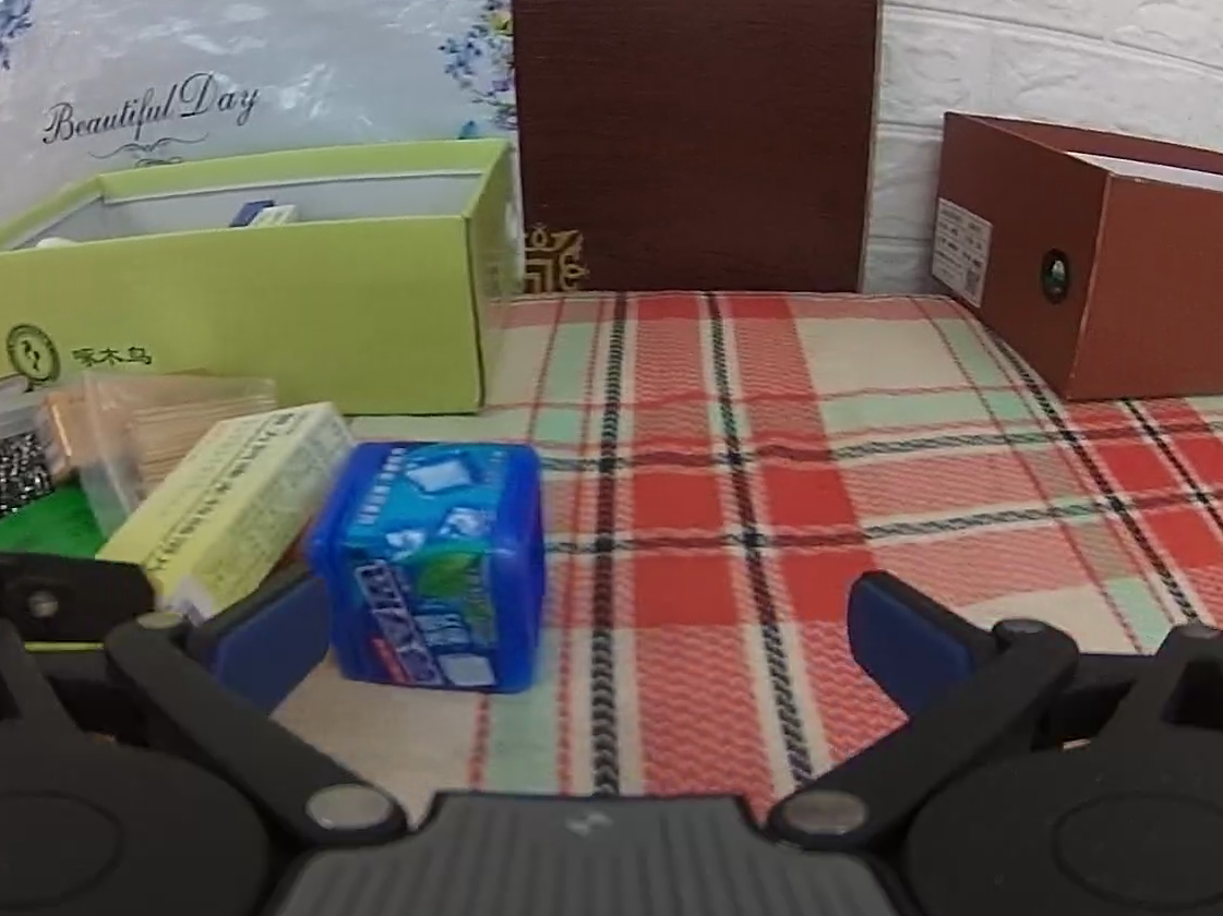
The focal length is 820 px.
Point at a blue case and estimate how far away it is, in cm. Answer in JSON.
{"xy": [422, 544], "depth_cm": 19.4}
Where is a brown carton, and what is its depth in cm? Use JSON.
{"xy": [1138, 268], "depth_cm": 30.2}
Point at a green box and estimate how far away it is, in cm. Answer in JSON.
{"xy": [368, 303], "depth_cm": 32.1}
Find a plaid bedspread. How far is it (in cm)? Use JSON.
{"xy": [738, 455], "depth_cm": 31.8}
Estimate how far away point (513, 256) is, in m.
0.455
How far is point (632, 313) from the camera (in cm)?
43.4
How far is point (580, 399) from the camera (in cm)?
36.0
